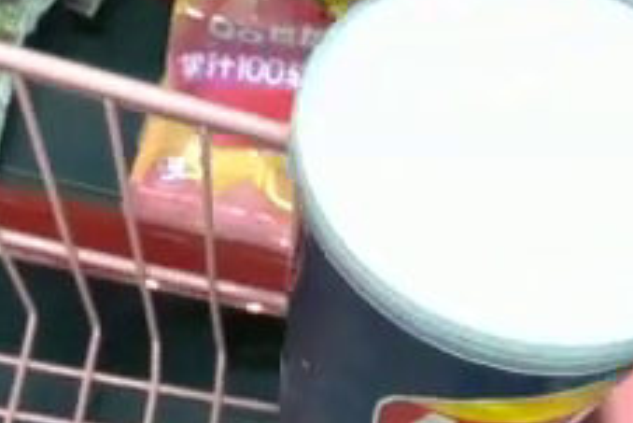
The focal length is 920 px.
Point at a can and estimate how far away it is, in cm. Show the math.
Pixel: (522, 116)
Edge pixels: (294, 107), (598, 402)
Apparent size = sqrt((598 - 294)^2 + (402 - 107)^2) = 424 px
Real size ≈ 6.5 cm
Distance from the camera = focal length * real size / apparent size = 920 * 6.5 / 424 = 14.1 cm
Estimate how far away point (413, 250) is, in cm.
13.2
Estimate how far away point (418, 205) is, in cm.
13.7
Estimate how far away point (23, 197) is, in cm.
47.1
